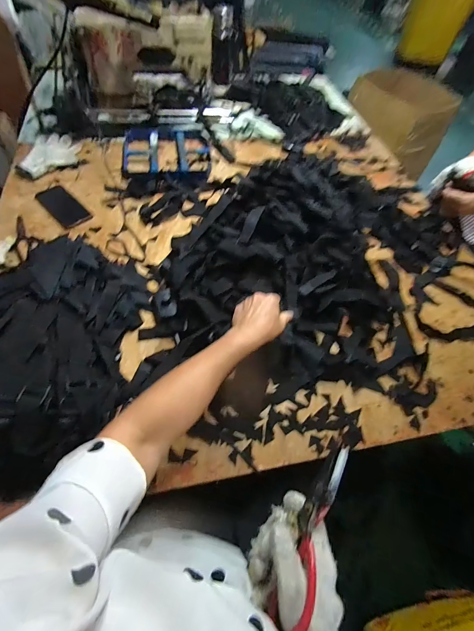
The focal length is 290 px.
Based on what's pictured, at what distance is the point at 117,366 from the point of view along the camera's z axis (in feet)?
1.812

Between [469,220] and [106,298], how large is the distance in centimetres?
105.0

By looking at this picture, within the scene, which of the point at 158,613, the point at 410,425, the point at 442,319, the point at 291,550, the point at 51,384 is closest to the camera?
the point at 158,613

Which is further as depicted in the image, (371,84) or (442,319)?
(371,84)

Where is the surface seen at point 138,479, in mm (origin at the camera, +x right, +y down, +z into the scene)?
(-95, 158, 280)

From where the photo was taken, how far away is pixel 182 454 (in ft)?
1.570

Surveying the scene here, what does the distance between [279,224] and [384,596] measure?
4.070ft

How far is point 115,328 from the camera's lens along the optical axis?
54.5 cm

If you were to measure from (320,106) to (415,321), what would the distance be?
0.902 metres

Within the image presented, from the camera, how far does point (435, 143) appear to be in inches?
71.93

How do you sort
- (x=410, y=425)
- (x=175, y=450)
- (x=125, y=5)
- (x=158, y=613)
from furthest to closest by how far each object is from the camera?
(x=125, y=5)
(x=410, y=425)
(x=175, y=450)
(x=158, y=613)

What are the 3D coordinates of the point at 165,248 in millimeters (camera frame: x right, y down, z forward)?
(-177, -166, 727)

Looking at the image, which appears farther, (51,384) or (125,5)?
(125,5)

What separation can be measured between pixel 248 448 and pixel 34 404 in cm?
32.7

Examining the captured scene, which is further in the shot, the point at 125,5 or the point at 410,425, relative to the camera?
the point at 125,5

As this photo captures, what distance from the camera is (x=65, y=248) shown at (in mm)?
512

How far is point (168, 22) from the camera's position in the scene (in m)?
0.926

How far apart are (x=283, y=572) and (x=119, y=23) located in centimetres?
137.7

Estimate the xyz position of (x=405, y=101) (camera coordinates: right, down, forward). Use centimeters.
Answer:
(98.6, -125.5, 171.7)

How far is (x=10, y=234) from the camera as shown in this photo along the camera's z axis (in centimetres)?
71.6

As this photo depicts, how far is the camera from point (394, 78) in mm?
1720

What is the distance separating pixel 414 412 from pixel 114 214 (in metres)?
0.833

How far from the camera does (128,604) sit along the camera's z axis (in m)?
0.194
